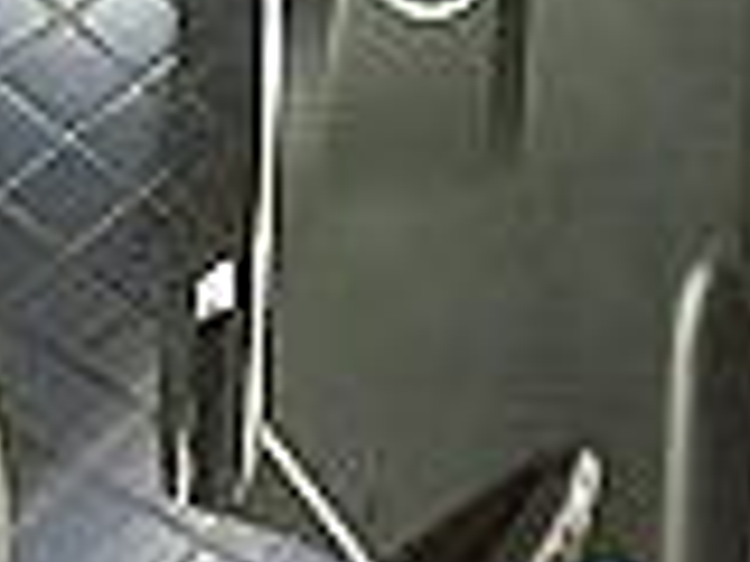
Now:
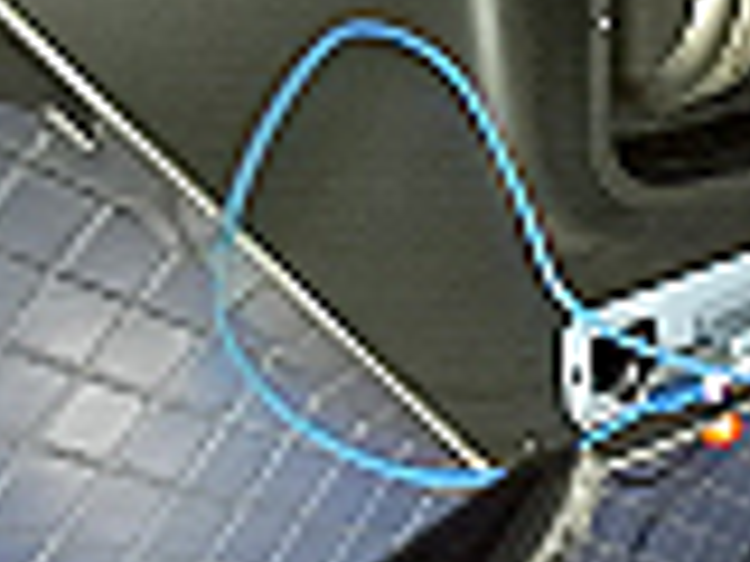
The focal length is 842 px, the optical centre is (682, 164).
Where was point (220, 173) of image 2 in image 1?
out of view
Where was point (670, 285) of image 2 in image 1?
out of view
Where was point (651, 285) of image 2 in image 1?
out of view
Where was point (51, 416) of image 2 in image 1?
out of view
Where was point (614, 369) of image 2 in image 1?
out of view
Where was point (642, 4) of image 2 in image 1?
out of view
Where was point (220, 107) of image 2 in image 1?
out of view
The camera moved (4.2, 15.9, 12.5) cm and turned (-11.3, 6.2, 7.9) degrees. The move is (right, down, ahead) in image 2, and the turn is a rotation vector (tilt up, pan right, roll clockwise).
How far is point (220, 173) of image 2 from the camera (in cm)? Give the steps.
Same point in image 1: out of view, so can't triangulate
Depth ≈ 26.8 cm
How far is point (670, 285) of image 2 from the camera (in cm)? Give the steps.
Same point in image 1: out of view, so can't triangulate
Depth ≈ 40.3 cm
